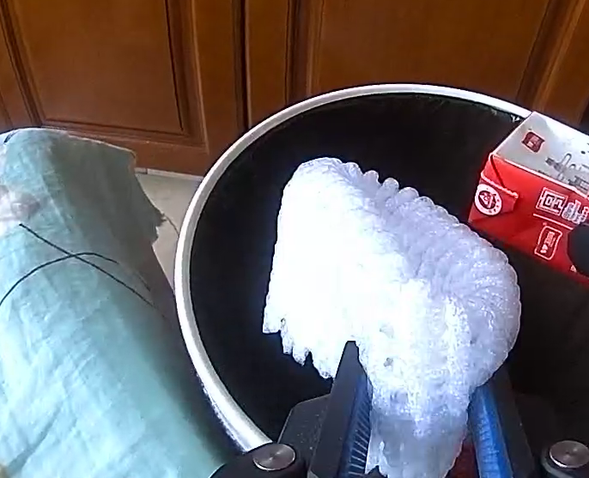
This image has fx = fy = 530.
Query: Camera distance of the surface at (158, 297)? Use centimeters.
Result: around 24.9 cm
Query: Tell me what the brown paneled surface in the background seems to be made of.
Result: Wood
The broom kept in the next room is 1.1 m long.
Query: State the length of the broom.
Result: 1.1 m
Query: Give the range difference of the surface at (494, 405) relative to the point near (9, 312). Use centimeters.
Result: around -9.7 cm
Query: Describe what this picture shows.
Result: A gripper holds a bunched-up piece of white bubble wrap over a round black container with a pale rim, with a small red and white box to the right, a pale green wrapped bundle to the left and brown paneled cabinetry behind.
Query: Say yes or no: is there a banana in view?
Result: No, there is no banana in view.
